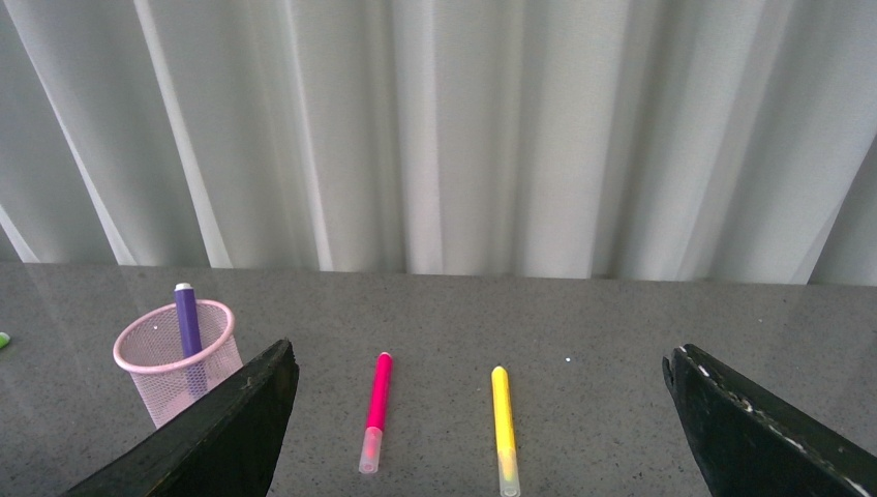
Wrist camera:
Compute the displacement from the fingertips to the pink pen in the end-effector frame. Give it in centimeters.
Left 6.3 centimetres, then down 26.7 centimetres, then forward 17.7 centimetres
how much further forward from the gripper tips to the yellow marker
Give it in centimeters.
16.5 centimetres
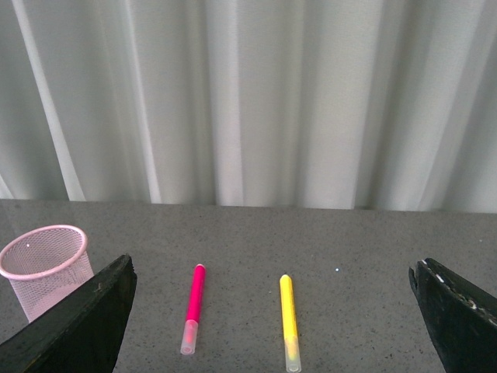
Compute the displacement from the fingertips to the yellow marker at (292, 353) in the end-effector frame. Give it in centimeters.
Right 4.8 centimetres, then down 26.6 centimetres, then forward 16.3 centimetres
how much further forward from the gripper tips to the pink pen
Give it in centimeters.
20.0 centimetres
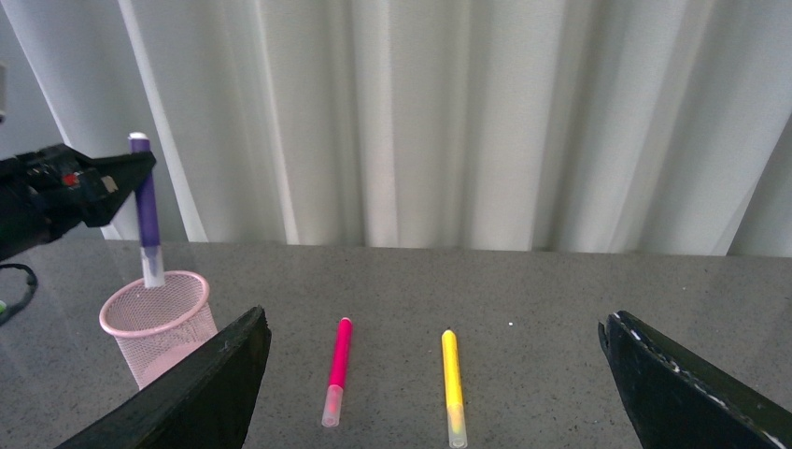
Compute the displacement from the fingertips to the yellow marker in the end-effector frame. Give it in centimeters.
Right 4.8 centimetres, then down 26.2 centimetres, then forward 18.0 centimetres
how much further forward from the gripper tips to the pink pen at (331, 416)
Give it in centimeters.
17.3 centimetres
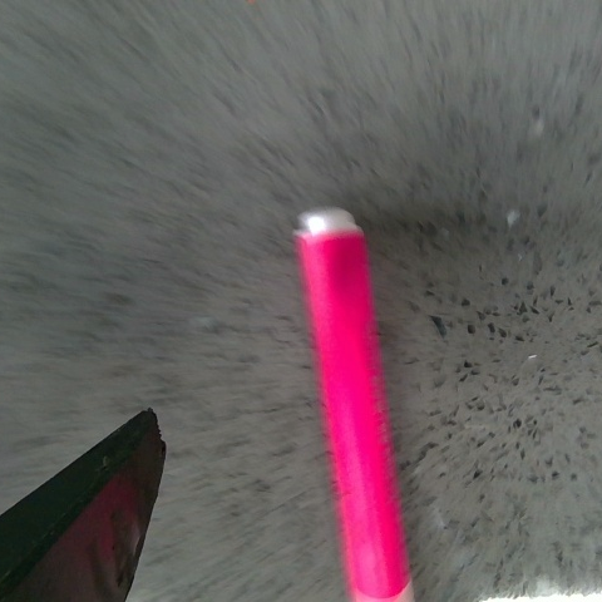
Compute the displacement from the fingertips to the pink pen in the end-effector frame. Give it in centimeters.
Left 0.8 centimetres, then up 1.5 centimetres, then forward 4.6 centimetres
